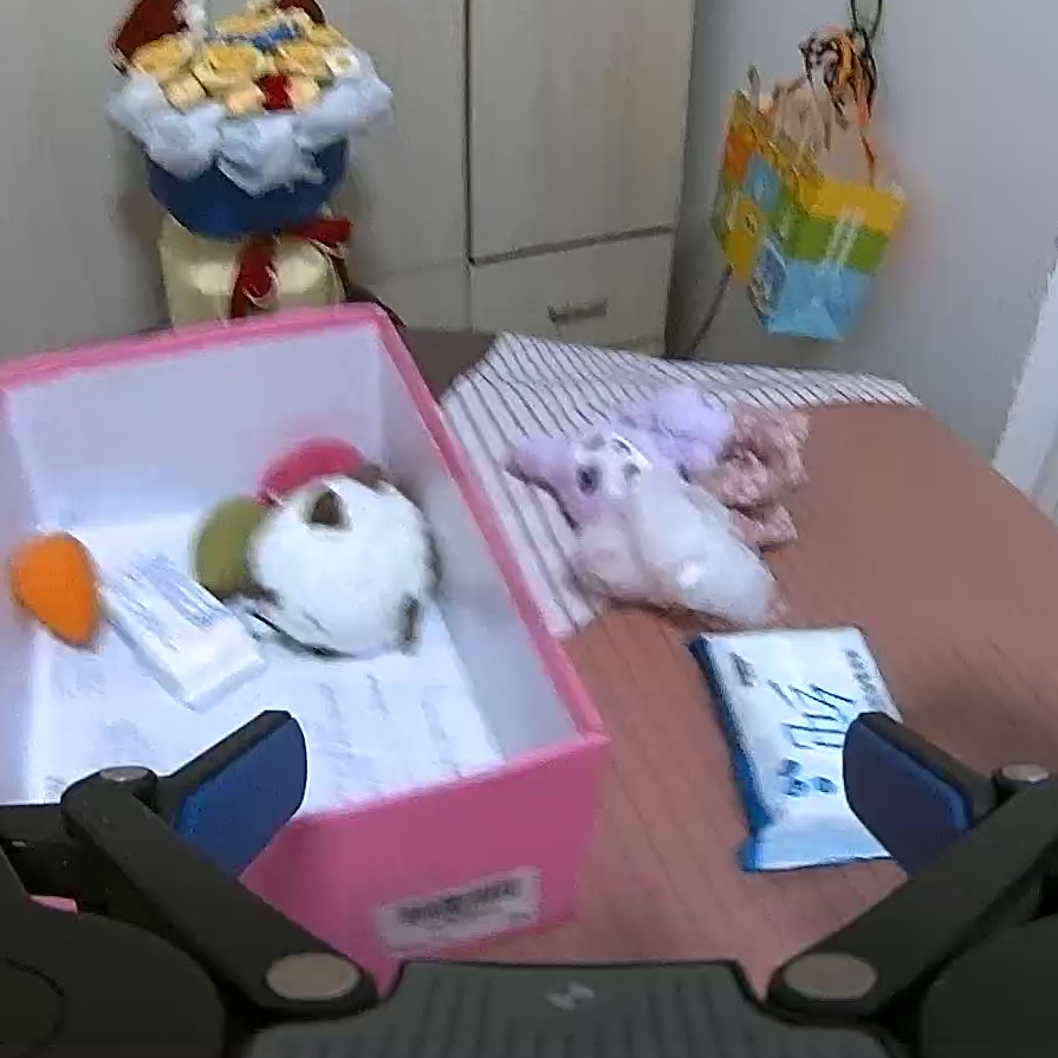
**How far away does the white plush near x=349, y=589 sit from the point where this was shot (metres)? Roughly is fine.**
Approximately 0.35 m.

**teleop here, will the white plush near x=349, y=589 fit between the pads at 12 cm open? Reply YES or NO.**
YES.

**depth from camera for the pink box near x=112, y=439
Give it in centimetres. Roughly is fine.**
Approximately 41 cm.

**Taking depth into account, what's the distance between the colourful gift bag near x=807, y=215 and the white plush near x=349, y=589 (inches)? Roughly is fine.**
Approximately 27 in.

